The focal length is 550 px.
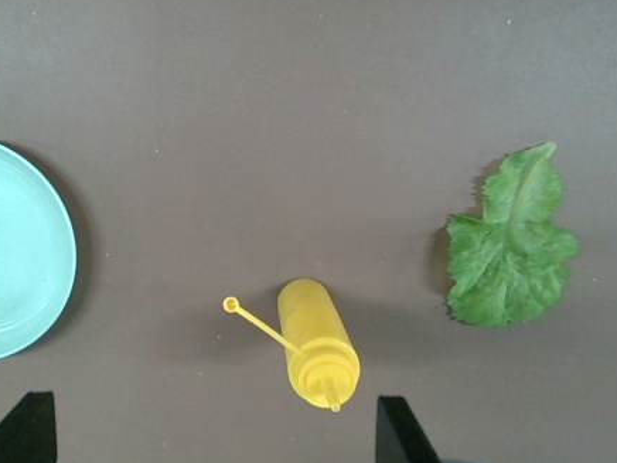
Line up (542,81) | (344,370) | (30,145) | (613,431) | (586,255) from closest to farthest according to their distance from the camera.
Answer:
1. (344,370)
2. (30,145)
3. (542,81)
4. (586,255)
5. (613,431)

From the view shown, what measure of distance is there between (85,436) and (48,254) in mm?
181

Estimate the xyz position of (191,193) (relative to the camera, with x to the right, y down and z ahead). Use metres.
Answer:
(-0.102, -0.033, 0.468)

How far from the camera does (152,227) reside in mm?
471

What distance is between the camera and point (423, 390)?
1.743 ft

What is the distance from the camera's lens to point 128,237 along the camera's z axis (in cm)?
47.0

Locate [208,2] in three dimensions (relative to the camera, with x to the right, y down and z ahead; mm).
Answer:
(-82, -189, 437)

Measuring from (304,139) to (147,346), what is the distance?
234 mm

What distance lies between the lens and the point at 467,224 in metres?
0.49

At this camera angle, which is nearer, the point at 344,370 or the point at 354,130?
the point at 344,370

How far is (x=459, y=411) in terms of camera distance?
1.770 ft

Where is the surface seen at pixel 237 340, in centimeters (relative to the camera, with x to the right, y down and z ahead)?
(-6.6, 9.9, 50.1)

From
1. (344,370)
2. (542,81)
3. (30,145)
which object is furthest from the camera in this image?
(542,81)

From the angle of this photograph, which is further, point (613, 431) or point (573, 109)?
point (613, 431)

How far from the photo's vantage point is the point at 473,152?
488 millimetres

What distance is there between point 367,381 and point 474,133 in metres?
0.24

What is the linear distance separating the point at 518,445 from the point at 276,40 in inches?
17.40

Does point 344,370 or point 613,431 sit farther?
point 613,431

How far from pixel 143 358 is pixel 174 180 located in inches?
6.60

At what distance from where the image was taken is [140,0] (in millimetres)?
431

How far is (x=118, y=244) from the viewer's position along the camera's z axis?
1.544 feet

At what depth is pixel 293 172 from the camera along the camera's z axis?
0.47 metres

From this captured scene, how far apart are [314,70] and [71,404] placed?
37.5cm
